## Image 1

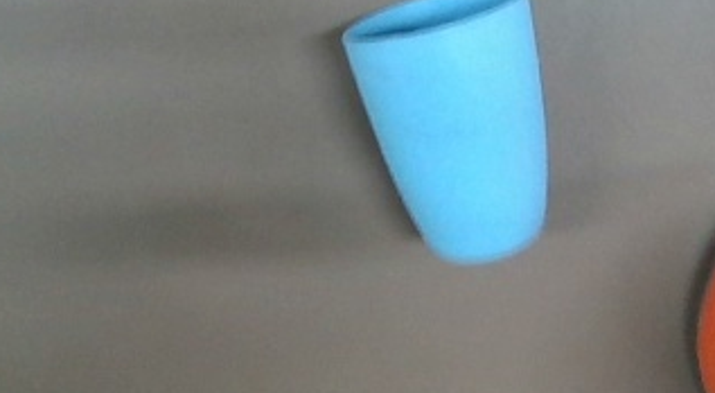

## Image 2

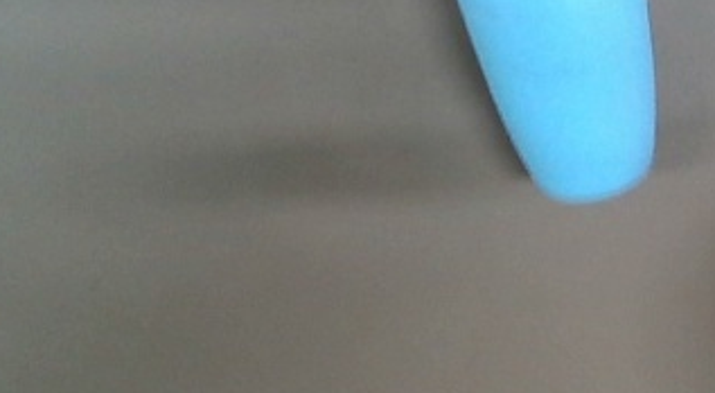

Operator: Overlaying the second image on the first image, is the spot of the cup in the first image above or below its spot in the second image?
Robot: below
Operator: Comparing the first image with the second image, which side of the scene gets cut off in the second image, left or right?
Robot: right
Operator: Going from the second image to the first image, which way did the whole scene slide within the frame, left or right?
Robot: left
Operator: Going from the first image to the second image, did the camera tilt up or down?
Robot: down
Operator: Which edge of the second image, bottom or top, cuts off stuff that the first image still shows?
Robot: top
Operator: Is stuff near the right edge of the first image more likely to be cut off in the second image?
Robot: yes
